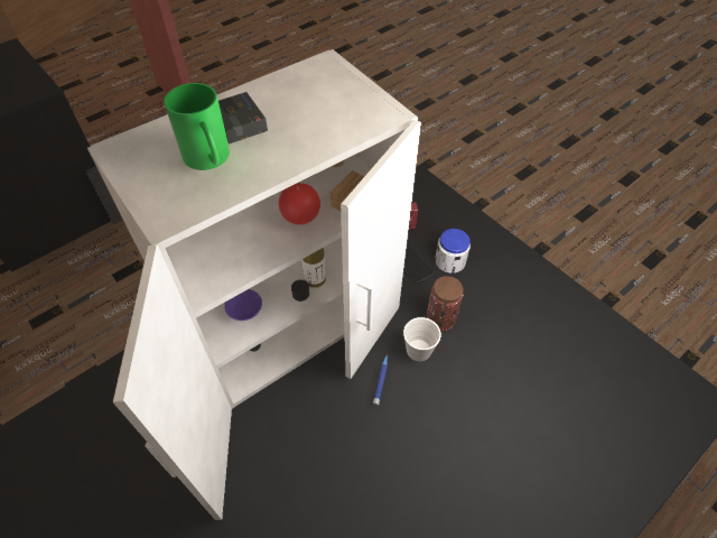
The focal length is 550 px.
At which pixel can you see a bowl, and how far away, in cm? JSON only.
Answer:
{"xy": [243, 305], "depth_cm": 122.9}

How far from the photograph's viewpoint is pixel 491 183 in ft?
8.771

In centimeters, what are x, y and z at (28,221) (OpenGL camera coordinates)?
(-134.0, 19.3, -223.6)

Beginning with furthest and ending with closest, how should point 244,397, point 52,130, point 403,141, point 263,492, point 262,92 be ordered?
1. point 52,130
2. point 244,397
3. point 263,492
4. point 262,92
5. point 403,141

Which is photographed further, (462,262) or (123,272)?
(123,272)

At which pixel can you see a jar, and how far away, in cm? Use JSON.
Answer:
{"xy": [445, 302], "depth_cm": 133.7}

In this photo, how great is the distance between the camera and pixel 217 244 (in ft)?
3.537

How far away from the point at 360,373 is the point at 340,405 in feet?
0.314

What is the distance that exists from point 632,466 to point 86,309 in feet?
6.560

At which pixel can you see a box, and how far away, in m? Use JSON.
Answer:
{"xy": [241, 118], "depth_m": 0.950}

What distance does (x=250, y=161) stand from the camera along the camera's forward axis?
92.7 cm

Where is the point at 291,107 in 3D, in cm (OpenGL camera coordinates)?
(-12.3, 29.9, -101.6)

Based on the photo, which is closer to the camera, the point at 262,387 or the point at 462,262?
the point at 262,387

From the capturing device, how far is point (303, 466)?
4.052ft

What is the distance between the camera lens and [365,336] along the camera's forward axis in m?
1.311

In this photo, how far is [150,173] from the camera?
909mm

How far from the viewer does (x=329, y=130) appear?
38.44 inches

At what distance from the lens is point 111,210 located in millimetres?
2434

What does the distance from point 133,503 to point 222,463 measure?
0.208 m

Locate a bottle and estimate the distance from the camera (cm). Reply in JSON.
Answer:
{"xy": [315, 269], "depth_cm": 120.8}

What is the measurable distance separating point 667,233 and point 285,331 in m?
1.933
